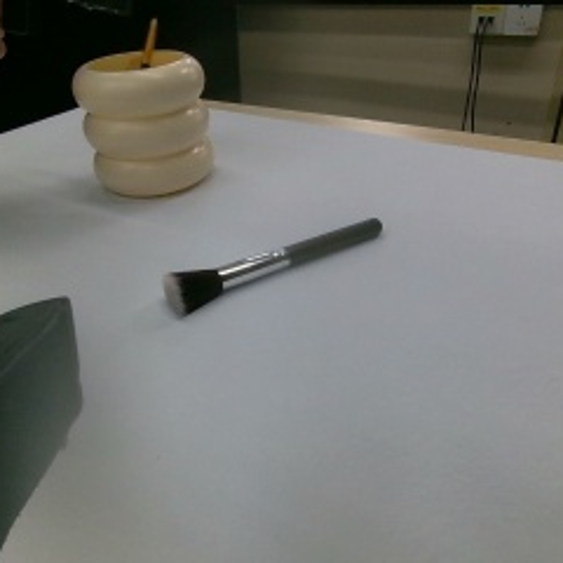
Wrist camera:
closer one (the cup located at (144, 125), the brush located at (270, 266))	The brush
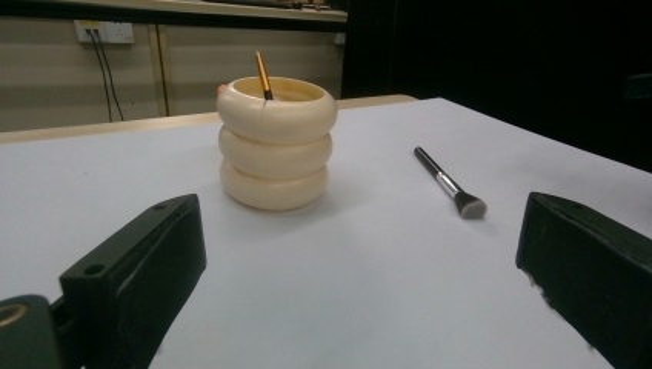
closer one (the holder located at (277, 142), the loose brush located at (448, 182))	The holder
